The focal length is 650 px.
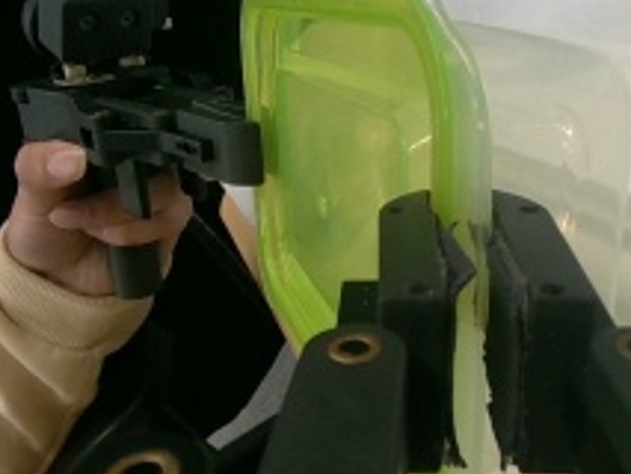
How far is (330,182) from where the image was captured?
0.207 m

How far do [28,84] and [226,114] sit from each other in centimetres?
9.6

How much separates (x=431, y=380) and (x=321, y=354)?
0.016 metres

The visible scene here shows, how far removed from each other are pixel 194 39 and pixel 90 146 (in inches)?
36.28

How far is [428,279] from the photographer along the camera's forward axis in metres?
0.078

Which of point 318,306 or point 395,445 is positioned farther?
point 318,306

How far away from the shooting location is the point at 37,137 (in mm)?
289

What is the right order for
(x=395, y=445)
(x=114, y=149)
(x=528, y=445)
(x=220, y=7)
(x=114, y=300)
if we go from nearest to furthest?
(x=395, y=445) < (x=528, y=445) < (x=114, y=149) < (x=114, y=300) < (x=220, y=7)

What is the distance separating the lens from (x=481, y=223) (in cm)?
9.4

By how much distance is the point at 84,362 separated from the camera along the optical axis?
38.1 centimetres

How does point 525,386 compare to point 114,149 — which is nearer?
point 525,386

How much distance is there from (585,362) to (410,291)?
2.1 cm

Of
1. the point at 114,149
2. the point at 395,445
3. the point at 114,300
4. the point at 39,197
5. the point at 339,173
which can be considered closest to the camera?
the point at 395,445

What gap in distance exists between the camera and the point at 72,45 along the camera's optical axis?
0.275 metres

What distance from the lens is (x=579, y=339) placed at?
72mm

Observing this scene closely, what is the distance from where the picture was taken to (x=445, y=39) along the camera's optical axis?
9.5 centimetres

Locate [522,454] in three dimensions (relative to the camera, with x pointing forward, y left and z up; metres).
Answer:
(0.077, -0.026, -0.027)

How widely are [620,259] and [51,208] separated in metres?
0.250

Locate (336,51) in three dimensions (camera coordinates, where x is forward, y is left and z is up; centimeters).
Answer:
(18.1, -0.6, 5.2)

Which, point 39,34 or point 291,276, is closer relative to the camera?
point 291,276

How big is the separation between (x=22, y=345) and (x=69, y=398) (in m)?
0.044

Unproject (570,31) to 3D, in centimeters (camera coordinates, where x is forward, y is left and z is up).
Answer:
(22.3, -9.3, 7.5)

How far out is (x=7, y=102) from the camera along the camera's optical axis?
1118 millimetres
